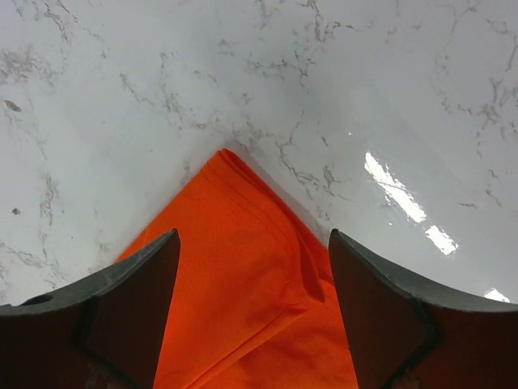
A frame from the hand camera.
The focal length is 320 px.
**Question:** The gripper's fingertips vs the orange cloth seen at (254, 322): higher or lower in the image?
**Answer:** higher

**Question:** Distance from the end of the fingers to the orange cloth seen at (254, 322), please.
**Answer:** 0.10 metres

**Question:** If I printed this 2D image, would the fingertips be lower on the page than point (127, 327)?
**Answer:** no

